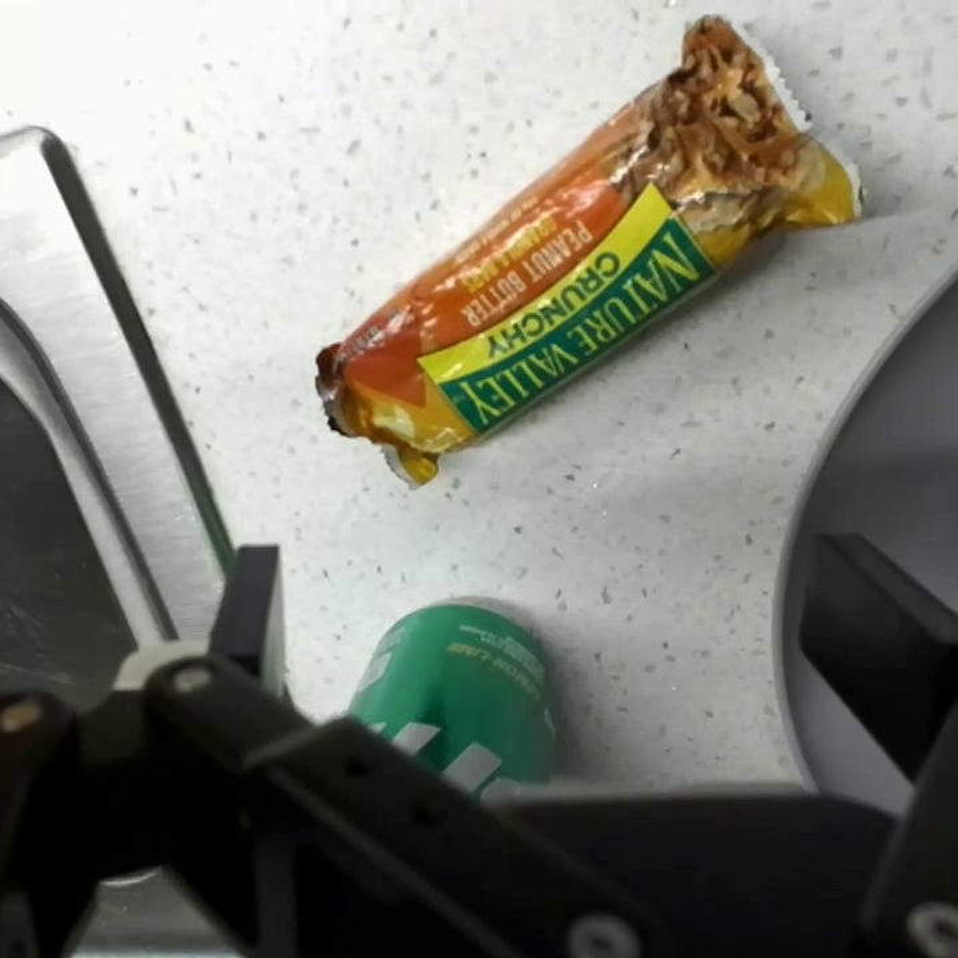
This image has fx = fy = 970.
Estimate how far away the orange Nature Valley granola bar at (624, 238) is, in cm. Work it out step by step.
Real size ≈ 12.0 cm
Edge pixels: (373, 441), (793, 104)
Size in the image = sqrt((793 - 373)^2 + (441 - 104)^2) = 538 px
Depth = focal length * real size / size in the image = 970 * 12.0 / 538 = 21.6 cm
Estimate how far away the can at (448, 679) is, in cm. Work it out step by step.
Real size ≈ 5.5 cm
Edge pixels: (383, 636), (553, 748)
Size in the image = sqrt((553 - 383)^2 + (748 - 636)^2) = 204 px
Depth = focal length * real size / size in the image = 970 * 5.5 / 204 = 26.2 cm
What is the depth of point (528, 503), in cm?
26.8
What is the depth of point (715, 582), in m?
0.263
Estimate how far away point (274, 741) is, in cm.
9.9
